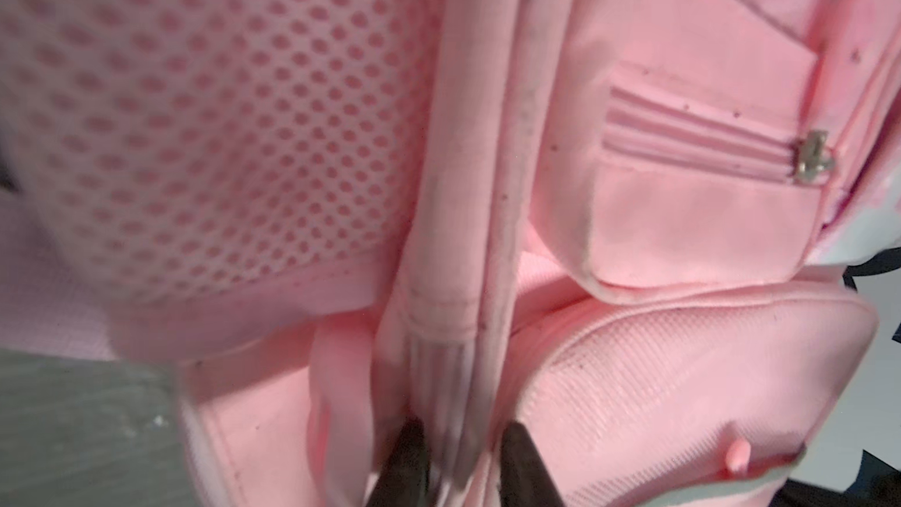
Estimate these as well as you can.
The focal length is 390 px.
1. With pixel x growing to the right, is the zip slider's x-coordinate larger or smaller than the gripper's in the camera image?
larger
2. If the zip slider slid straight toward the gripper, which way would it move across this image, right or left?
left
